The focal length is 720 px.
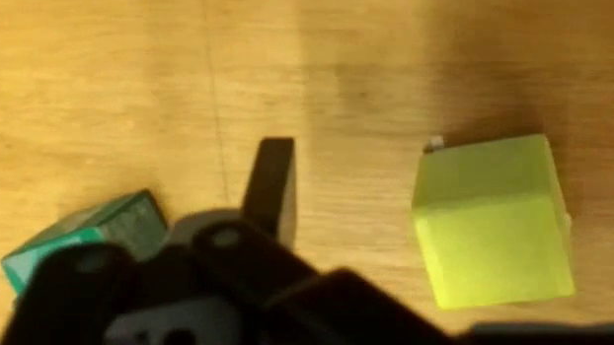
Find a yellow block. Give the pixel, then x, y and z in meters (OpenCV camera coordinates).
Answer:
(496, 239), at (0.043, 0.015, 0.165)

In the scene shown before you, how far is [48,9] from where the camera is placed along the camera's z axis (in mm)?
219

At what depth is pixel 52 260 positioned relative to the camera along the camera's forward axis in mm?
111

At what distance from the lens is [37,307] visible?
101 mm

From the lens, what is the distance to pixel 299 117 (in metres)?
0.207

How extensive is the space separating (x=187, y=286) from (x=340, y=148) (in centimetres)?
10.0

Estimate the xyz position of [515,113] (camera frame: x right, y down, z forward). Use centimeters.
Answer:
(5.6, -1.6, 18.8)

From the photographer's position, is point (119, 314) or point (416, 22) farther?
point (416, 22)

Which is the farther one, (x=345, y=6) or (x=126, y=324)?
(x=345, y=6)

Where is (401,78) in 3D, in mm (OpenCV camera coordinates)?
(26, -26, 194)

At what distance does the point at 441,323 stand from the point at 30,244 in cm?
12.2

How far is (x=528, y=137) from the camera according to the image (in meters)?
0.182

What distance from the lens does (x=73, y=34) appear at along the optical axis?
0.220 m

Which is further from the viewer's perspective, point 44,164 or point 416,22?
point 44,164

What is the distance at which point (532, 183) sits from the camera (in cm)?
16.2

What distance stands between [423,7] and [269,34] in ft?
0.144

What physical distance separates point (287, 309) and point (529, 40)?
11.8 centimetres

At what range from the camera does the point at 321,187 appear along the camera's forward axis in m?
0.213
